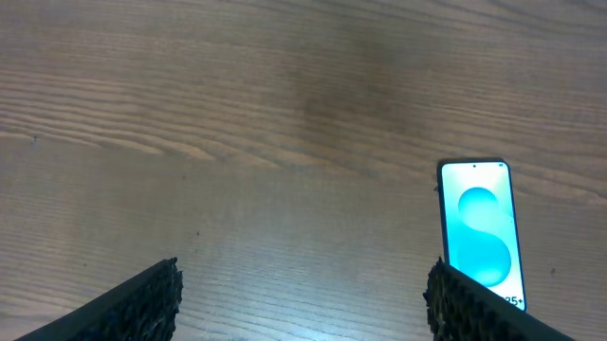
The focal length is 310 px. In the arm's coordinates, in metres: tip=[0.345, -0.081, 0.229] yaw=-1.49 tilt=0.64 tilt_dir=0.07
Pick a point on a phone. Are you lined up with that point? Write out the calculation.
Phone: at (475, 179)
Where the gripper would land if lowered vertically: (303, 243)
Gap right in the image ~ 0.182 m
Gap up in the image ~ 0.068 m
Image right, in the arm's axes = (cos(yaw), sin(yaw)) = (cos(-1.49), sin(-1.49)) = (0.081, -0.997)
Image up, in the arm's axes = (-sin(yaw), cos(yaw)) = (0.997, 0.081)
Move = gap right * image right + gap up * image up = 0.182 * (0.081, -0.997) + 0.068 * (0.997, 0.081) = (0.083, -0.176) m
Goal = tip + move = (0.345, -0.081) + (0.083, -0.176) = (0.428, -0.257) m
Distance to move = sqrt(0.083**2 + (-0.176)**2) = 0.195 m
Lined up (within 0.02 m)? 0.195 >= 0.02, so no
